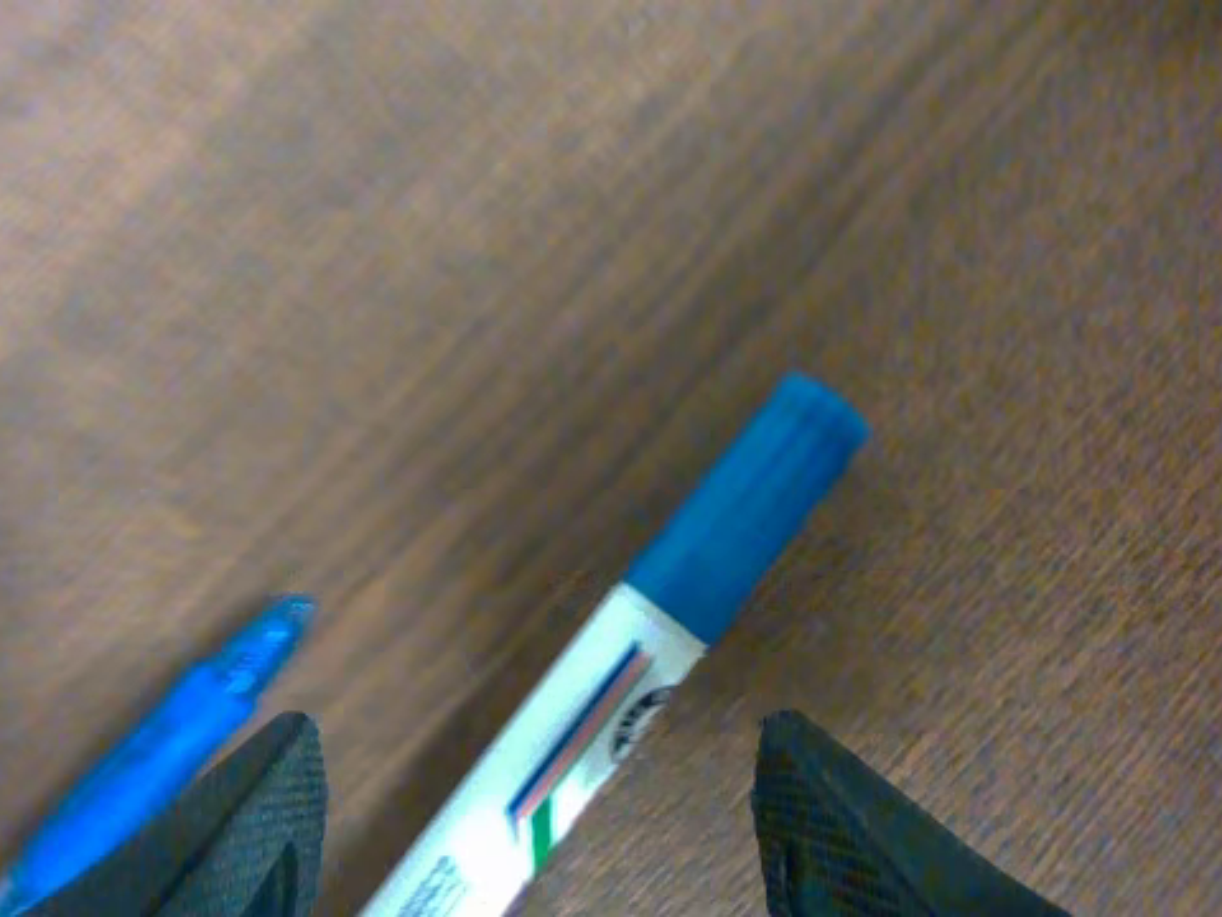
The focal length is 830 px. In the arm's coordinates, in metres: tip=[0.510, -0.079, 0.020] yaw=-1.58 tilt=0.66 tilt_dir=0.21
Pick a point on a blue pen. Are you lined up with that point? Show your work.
Blue pen: pixel (126, 790)
Spot straight below the gripper: (559, 735)
Gap right in the picture ≈ -0.064 m
Gap up in the picture ≈ -0.010 m
Picture right, in the arm's axes = (cos(yaw), sin(yaw)) = (cos(-1.58), sin(-1.58)) = (-0.009, -1.000)
Picture up, in the arm's axes = (-sin(yaw), cos(yaw)) = (1.000, -0.009)
Move = gap right × picture right + gap up × picture up = -0.064 × (-0.009, -1.000) + (-0.010) × (1.000, -0.009) = (-0.009, 0.064) m
Goal = tip + move = (0.510, -0.079) + (-0.009, 0.064) = (0.501, -0.015) m
Length of the move = √((-0.009)² + 0.064²) = 0.065 m
Lined up (within 0.02 m)? 0.065 ≥ 0.02, so no
